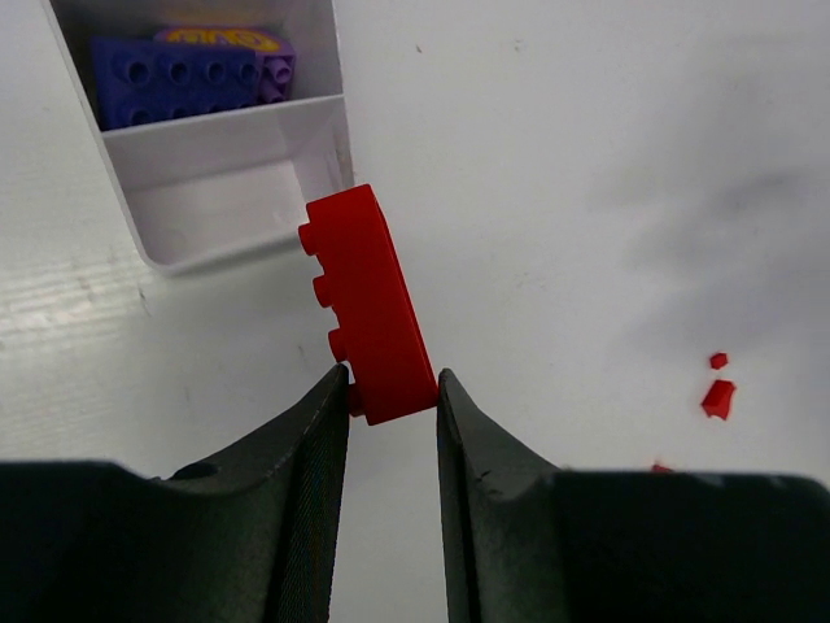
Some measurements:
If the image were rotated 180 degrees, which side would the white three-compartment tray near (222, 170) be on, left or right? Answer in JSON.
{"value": "right"}
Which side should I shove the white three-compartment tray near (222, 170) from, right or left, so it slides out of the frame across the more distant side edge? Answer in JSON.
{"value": "left"}
